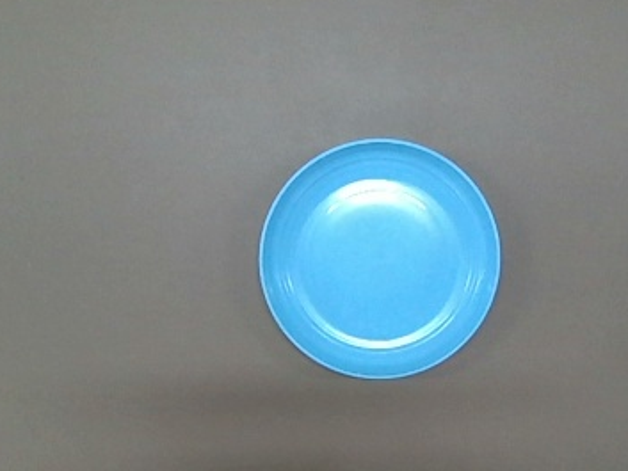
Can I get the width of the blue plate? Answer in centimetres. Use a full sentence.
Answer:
To fit around the blue plate, the fingers should spread 19.8 centimeters.
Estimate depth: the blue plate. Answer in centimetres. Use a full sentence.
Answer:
The distance from the camera to the blue plate is 58.3 centimeters.
